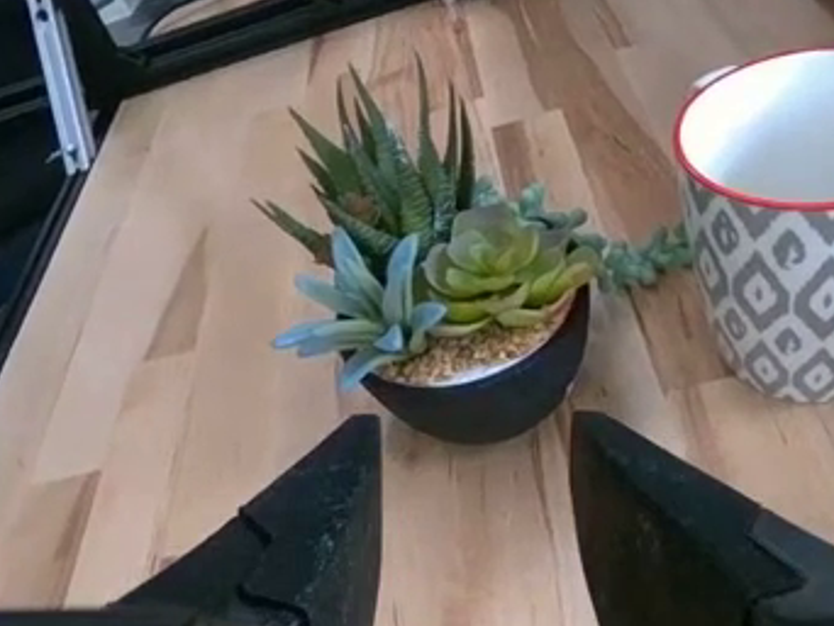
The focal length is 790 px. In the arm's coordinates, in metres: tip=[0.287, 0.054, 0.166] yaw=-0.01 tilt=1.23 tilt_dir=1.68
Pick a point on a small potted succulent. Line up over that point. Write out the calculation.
Small potted succulent: at (442, 286)
Where the gripper would land: below the picture
Gap right in the picture: about -0.029 m
Gap up in the picture: about 0.151 m
Picture right, in the arm's axes = (cos(yaw), sin(yaw)) = (cos(-0.01), sin(-0.01)) = (1.000, -0.010)
Picture up, in the arm's axes = (-sin(yaw), cos(yaw)) = (0.010, 1.000)
Move = gap right * picture right + gap up * picture up = -0.029 * (1.000, -0.010) + 0.151 * (0.010, 1.000) = (-0.027, 0.151) m
New position = tip + move = (0.287, 0.054) + (-0.027, 0.151) = (0.260, 0.205) m
Length of the move = sqrt((-0.027)^2 + 0.151^2) = 0.153 m
Lined up before the move (within 0.02 m)? 0.153 >= 0.02, so no
